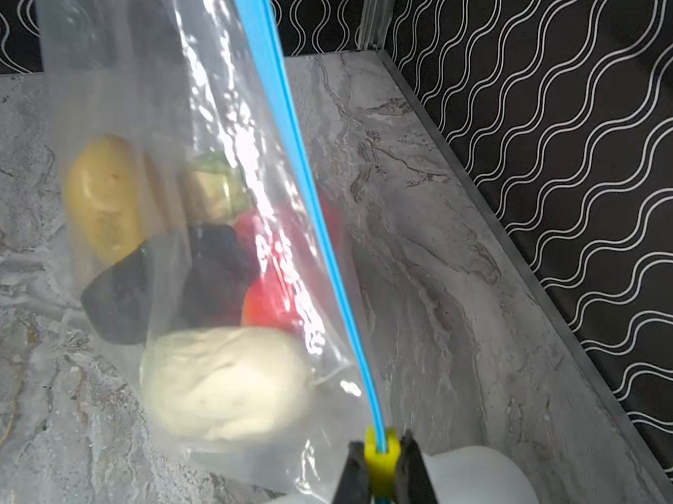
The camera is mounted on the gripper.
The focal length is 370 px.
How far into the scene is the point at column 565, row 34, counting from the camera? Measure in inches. About 13.8 inches.
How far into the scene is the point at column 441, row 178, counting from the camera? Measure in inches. About 18.9 inches.
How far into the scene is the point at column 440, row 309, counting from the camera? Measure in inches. About 15.2 inches.
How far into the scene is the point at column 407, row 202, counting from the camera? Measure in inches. About 17.8 inches.
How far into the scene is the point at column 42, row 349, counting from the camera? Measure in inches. About 12.9 inches.
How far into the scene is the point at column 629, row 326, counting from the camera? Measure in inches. About 13.9 inches.
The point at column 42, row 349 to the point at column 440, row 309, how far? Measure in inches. About 13.8 inches.
